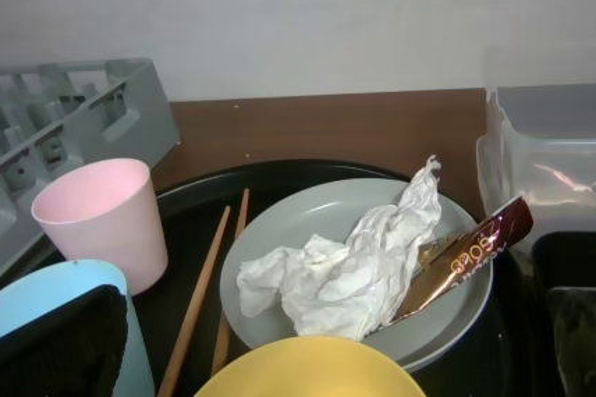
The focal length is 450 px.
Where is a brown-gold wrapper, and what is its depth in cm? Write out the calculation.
Pixel: (502, 230)
Edges: (404, 300), (528, 210)
Size in the image = √((528 - 404)² + (300 - 210)²) = 153 px
True size ≈ 9.7 cm
Distance = focal length × true size / size in the image = 450 × 9.7 / 153 = 28.5 cm
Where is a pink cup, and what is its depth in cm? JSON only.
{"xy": [84, 224], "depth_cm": 28.1}
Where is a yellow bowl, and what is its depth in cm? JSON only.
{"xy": [304, 367], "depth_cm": 21.6}
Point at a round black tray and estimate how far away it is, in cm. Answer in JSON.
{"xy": [483, 367], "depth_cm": 25.5}
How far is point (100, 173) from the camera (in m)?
0.337
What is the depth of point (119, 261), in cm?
30.7
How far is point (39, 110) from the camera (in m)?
0.581
